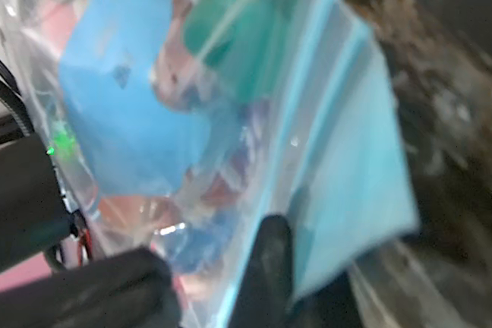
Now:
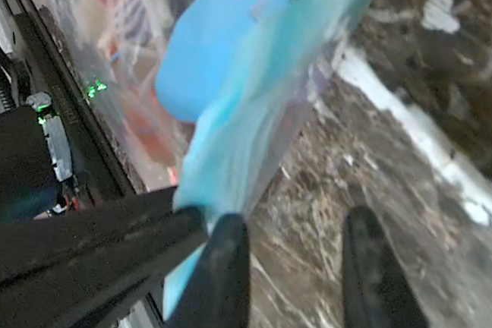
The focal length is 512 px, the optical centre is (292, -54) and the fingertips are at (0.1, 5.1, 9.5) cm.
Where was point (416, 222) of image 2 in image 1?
out of view
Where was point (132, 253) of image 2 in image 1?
out of view
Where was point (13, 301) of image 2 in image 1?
out of view
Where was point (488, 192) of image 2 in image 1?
[448, 317]
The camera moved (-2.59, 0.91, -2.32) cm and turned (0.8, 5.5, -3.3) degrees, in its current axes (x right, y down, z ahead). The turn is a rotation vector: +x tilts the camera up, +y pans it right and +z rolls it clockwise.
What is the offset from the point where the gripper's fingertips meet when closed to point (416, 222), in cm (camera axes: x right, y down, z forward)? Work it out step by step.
In image 1: out of view, so can't triangulate
Estimated depth ≈ 11.8 cm
Right of the camera ≈ 2.9 cm
Down from the camera ≈ 6.0 cm
From the fingertips = (right, down, depth) − fingertips = (2.9, 6.0, 11.8) − (0.1, 5.1, 9.5) = (2.8, 0.9, 2.3) cm
If I closed now, would that point be between the fingertips? no
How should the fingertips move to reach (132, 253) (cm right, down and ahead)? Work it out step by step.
In image 1: out of view, so can't triangulate
Estimated depth ≈ 12.0 cm
Right of the camera ≈ -3.8 cm
Down from the camera ≈ 6.7 cm
From the fingertips = (right, down, depth) − fingertips = (-3.8, 6.7, 12.0) − (0.1, 5.1, 9.5) = (-3.9, 1.6, 2.5) cm
If I closed now, would that point be between the fingertips? no
